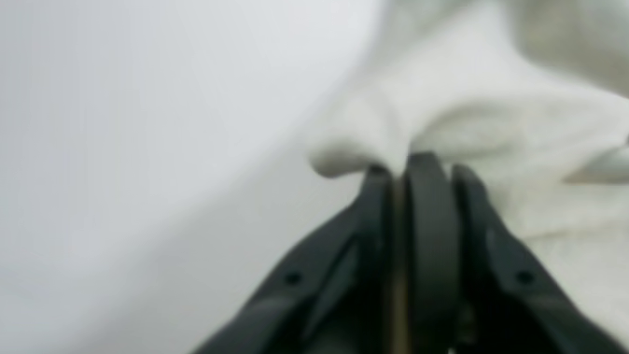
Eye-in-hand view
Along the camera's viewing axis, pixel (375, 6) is 22.1 cm out.
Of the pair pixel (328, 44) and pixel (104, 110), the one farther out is pixel (104, 110).
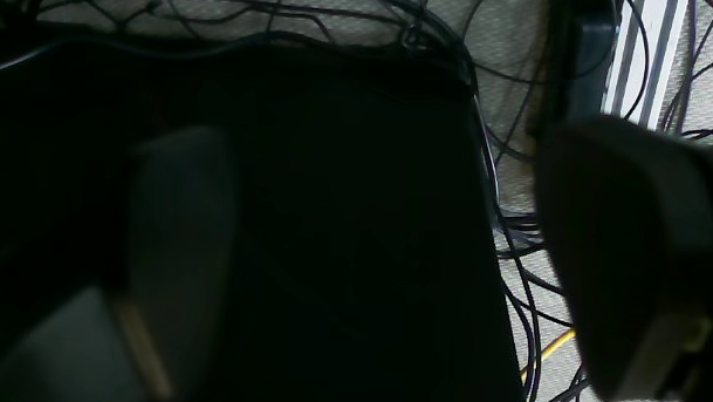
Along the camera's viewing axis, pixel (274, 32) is 64.5 cm out.
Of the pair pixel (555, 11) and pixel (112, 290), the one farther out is pixel (555, 11).
